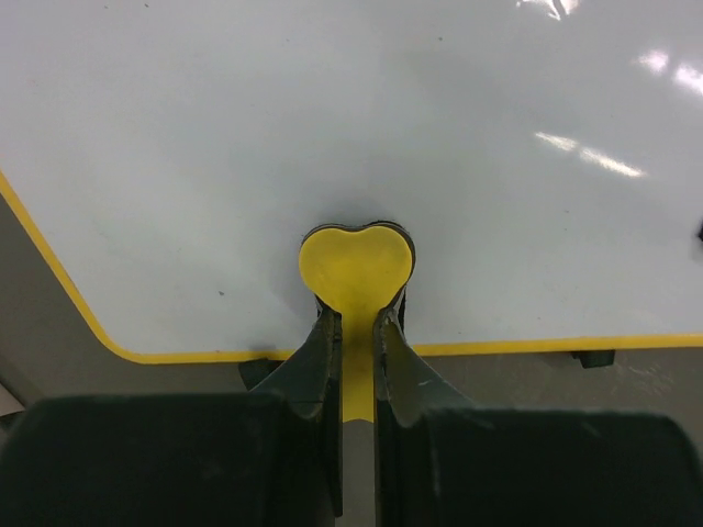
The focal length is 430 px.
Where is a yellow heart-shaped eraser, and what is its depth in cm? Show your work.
Location: (356, 264)
Edge pixels: (356, 230), (356, 418)
Span in the image = 418 − 230 = 188 px
True span ≈ 6.1 cm
Distance = focal length × true span ÷ span in the image = 430 × 6.1 ÷ 188 = 14.0 cm
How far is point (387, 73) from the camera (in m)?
0.16
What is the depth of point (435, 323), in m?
0.19
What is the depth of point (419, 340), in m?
0.19
